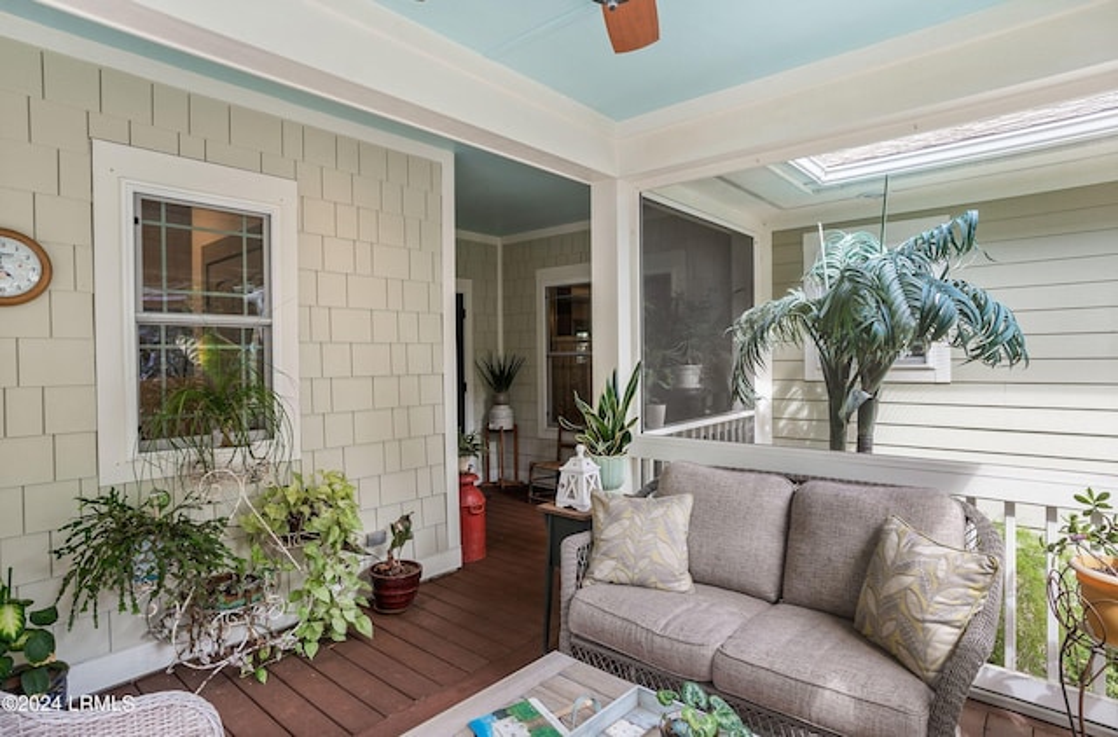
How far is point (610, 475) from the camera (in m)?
3.230
